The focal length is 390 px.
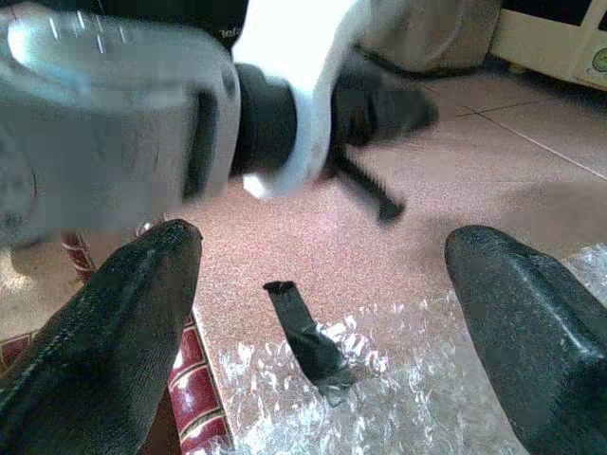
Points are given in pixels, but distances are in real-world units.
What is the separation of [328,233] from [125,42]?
143 mm

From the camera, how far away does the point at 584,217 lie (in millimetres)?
225

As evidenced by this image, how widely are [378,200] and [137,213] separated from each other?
0.280ft

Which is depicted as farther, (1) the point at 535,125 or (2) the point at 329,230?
(1) the point at 535,125

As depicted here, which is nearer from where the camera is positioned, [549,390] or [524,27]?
[549,390]

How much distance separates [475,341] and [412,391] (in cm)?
4.6

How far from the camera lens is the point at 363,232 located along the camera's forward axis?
21.4 cm

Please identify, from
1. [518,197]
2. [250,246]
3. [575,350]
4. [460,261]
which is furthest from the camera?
[518,197]

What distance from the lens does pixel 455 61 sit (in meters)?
0.391

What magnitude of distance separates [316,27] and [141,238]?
89mm

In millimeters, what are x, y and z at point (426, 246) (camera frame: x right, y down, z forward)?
(66, 15, 204)

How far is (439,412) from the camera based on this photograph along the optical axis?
0.379ft

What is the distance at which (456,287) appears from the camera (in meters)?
0.095

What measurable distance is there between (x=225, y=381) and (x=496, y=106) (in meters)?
0.341

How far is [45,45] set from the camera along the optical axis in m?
0.083

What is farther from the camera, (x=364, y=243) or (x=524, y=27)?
(x=524, y=27)

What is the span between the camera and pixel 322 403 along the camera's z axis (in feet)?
0.414

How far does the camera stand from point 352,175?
0.149 m

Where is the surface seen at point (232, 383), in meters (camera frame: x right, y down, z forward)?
(-0.027, 0.063, 0.144)

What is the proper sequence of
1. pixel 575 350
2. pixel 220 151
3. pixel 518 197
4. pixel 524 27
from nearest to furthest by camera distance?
pixel 575 350 → pixel 220 151 → pixel 518 197 → pixel 524 27

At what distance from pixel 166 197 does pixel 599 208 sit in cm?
25.5

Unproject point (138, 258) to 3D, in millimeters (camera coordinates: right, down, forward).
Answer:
(-31, 7, 72)

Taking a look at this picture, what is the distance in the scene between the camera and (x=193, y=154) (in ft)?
0.368
